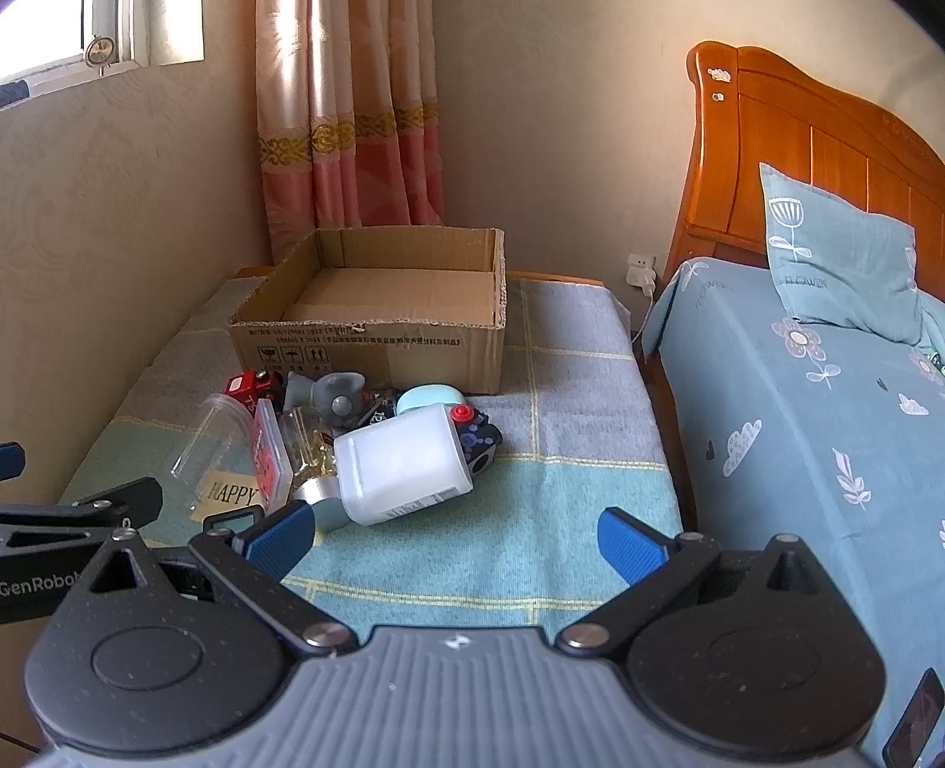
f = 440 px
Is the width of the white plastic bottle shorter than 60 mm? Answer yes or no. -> no
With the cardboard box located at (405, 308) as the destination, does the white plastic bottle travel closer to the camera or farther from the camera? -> farther
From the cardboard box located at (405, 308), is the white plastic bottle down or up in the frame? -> down
